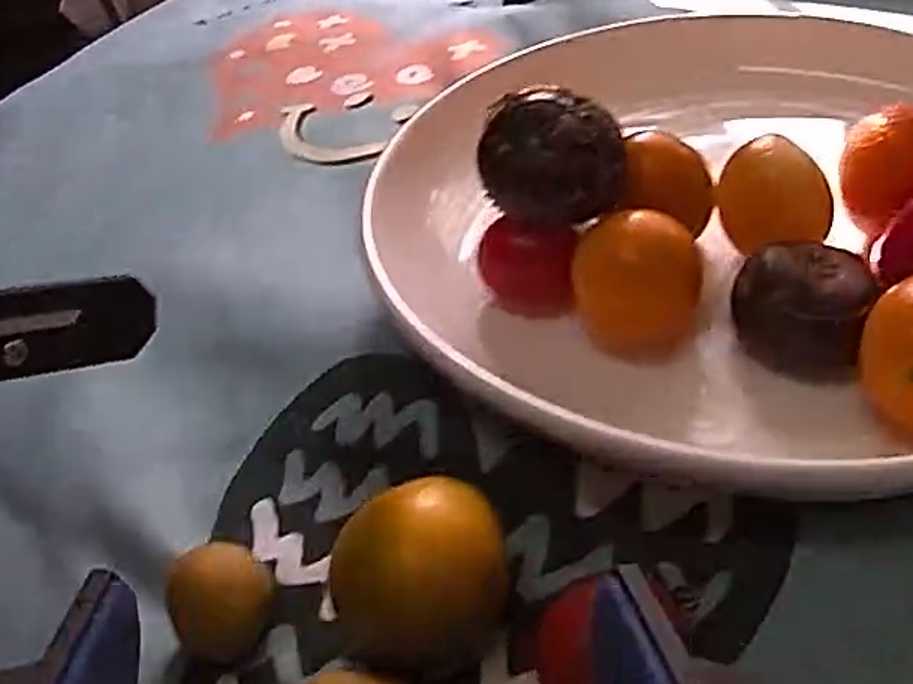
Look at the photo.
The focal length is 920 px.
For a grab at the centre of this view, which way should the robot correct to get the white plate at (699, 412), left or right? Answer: right
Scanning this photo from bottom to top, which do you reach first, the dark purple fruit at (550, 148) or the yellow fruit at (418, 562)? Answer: the yellow fruit
